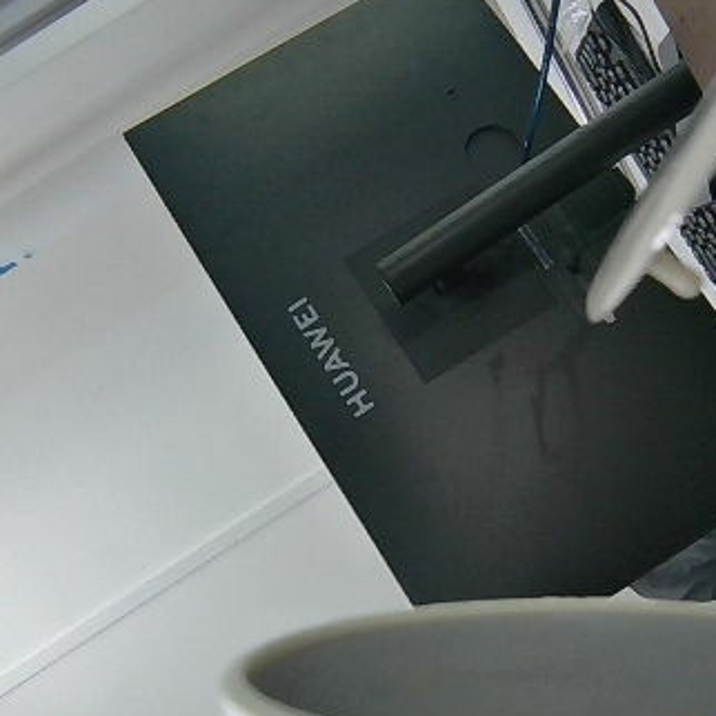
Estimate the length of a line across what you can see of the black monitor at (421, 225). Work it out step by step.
Actual span ≈ 52.1 cm
Edges: (302, 33), (639, 573)
Span in the image = sqrt((639 - 302)^2 + (573 - 33)^2) = 637 px
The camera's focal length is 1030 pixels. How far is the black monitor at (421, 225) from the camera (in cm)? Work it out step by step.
Depth = focal length * actual span / span in the image = 1030 * 52.1 / 637 = 84.2 cm
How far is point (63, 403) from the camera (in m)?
2.479
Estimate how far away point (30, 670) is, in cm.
253.6
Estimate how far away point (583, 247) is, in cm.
80.1
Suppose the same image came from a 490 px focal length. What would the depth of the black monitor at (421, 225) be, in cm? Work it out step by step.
Depth = focal length * actual span / span in the image = 490 * 52.1 / 637 = 40.1 cm
